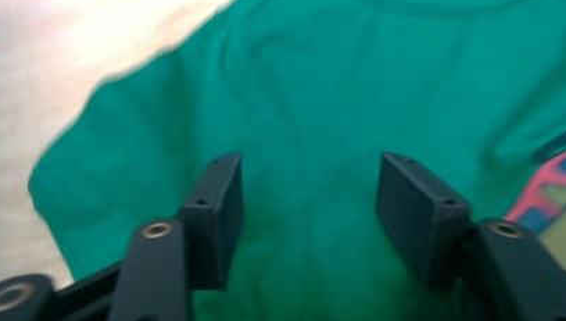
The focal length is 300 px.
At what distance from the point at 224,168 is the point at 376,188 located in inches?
1.94

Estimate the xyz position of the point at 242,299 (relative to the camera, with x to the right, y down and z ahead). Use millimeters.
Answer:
(-14, 48, 104)

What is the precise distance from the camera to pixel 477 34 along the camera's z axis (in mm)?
143

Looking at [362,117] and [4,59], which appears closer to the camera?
[362,117]

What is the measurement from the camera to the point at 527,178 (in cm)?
9.8

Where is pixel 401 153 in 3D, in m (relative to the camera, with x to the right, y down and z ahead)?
(0.041, -0.002, 0.105)

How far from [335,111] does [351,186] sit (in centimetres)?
3.5

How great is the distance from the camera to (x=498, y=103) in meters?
0.125

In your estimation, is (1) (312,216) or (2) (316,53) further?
(2) (316,53)

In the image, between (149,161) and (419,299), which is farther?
(149,161)

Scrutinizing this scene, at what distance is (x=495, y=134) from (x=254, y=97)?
0.091m

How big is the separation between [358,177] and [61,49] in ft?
0.532

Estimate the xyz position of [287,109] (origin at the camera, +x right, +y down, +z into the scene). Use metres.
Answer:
(0.002, -0.021, 0.122)

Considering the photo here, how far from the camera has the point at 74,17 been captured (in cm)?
16.2

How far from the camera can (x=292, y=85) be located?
0.431 feet

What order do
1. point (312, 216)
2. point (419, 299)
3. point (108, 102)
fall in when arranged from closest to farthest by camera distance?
point (419, 299), point (312, 216), point (108, 102)

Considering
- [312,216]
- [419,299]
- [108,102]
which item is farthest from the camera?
[108,102]

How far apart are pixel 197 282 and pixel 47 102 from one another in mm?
126

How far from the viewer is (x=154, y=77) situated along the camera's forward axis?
0.456ft

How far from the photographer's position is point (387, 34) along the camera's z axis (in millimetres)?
150

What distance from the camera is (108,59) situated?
0.487 ft

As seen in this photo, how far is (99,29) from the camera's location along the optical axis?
15.7cm
